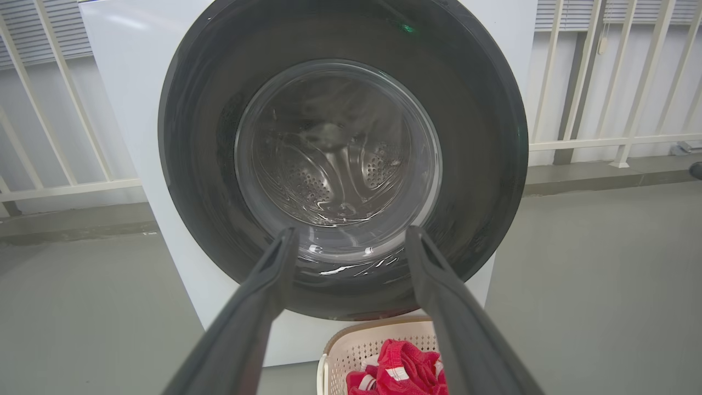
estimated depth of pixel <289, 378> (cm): 62.0
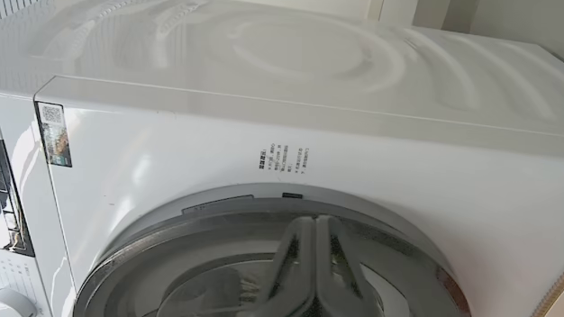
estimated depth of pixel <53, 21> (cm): 60.8
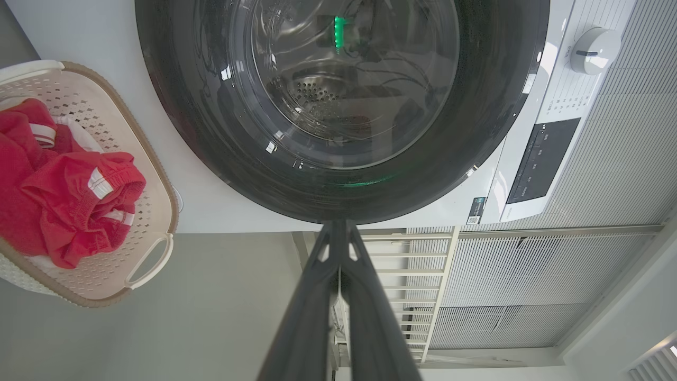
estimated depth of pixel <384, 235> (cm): 184.8
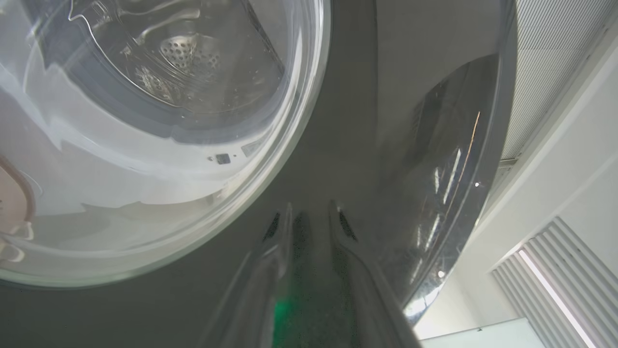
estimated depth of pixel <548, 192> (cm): 167.3
